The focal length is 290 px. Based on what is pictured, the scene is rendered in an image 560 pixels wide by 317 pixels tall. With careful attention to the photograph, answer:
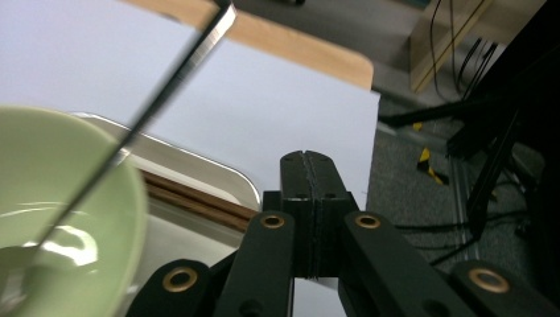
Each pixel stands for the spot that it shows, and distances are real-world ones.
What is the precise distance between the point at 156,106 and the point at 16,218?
0.100 meters

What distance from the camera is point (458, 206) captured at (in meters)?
1.019

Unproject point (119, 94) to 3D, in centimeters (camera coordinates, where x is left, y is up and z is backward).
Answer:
(12.4, 4.9, -22.1)

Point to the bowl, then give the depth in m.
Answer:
(97,215), 0.142 m

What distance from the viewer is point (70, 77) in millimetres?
222

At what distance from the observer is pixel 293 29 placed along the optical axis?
148.8 centimetres

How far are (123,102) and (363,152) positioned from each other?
0.631ft

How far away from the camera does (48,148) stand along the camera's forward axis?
128 millimetres

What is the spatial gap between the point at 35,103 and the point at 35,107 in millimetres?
107

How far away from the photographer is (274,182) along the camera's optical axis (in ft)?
0.660

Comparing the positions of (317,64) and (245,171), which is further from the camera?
(317,64)

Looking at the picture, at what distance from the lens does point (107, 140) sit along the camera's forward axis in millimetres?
120

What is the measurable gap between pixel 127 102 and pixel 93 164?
105 millimetres

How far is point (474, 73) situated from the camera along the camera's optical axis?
4.828 feet

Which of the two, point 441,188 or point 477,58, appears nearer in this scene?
point 441,188

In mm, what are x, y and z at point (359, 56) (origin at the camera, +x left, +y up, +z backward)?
(-102, 129, -361)

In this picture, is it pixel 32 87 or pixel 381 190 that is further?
pixel 381 190

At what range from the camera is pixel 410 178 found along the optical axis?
105.8 cm
